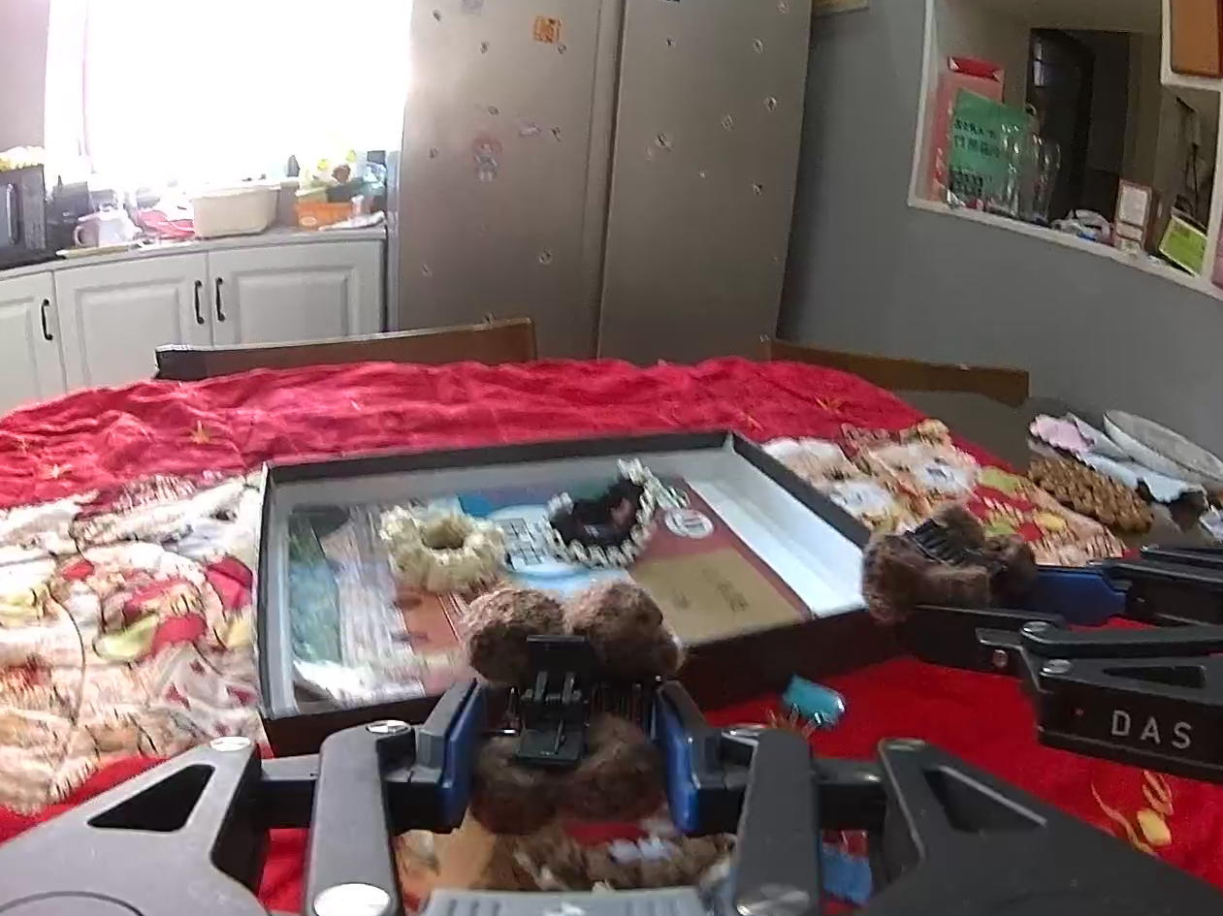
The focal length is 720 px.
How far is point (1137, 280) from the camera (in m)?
0.805
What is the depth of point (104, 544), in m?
0.380
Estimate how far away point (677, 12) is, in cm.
126.3
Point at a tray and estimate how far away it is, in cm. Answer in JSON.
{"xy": [749, 568], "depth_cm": 40.3}
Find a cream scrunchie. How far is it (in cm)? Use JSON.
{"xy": [441, 551], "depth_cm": 36.5}
